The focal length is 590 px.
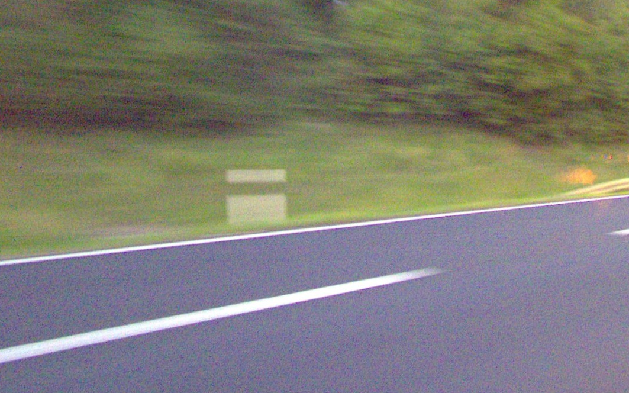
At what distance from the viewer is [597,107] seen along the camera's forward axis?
28.6m

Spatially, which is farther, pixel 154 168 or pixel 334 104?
pixel 334 104

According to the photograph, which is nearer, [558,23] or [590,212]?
[590,212]

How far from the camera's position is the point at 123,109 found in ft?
47.9

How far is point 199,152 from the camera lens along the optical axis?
14899 millimetres

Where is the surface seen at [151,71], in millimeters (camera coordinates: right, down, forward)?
(-4078, -3007, 14676)

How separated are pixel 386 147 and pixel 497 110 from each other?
7.24 m

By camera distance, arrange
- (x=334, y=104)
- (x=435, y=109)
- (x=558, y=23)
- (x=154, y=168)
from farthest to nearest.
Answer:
(x=558, y=23) > (x=435, y=109) > (x=334, y=104) > (x=154, y=168)

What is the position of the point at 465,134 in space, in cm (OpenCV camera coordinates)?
(606, -241, 2325)

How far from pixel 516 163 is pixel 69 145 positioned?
15961 millimetres

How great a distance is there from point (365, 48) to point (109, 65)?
359 inches

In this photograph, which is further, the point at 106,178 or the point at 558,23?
the point at 558,23

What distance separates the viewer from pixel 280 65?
1929 centimetres

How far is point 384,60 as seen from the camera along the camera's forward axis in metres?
19.0

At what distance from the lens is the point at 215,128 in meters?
16.5

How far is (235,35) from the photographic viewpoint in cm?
1861

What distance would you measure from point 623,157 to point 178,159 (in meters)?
24.0

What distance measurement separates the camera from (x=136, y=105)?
14379mm

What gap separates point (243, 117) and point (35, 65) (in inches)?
219

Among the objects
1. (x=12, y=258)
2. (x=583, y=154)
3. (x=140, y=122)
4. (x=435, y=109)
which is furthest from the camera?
(x=583, y=154)

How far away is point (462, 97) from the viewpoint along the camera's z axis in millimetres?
22665

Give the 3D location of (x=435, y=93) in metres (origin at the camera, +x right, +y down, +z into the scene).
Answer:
(4.52, -3.71, 21.55)

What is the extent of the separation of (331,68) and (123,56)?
7483mm
